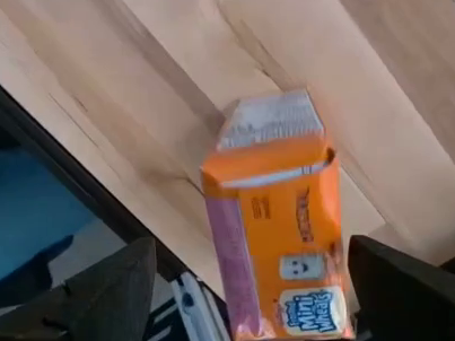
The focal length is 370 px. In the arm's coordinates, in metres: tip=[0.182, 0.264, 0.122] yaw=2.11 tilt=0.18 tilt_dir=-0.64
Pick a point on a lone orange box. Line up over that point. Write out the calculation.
Lone orange box: pixel (280, 247)
Going straight down, the gripper lands at: (258, 240)
Error right in the image ~ 0.007 m
Error up in the image ~ -0.002 m
Image right, in the arm's axes = (cos(yaw), sin(yaw)) = (cos(2.11), sin(2.11)) = (-0.513, 0.858)
Image up, in the arm's axes = (-sin(yaw), cos(yaw)) = (-0.858, -0.513)
Move = error right * image right + error up * image up = 0.007 * (-0.513, 0.858) + (-0.002) * (-0.858, -0.513) = (-0.002, 0.007) m
Target = tip + move = (0.182, 0.264) + (-0.002, 0.007) = (0.180, 0.271) m
Distance to move = sqrt((-0.002)**2 + 0.007**2) = 0.007 m
Lined up to begin with (within 0.02 m)? 0.007 < 0.02, so yes
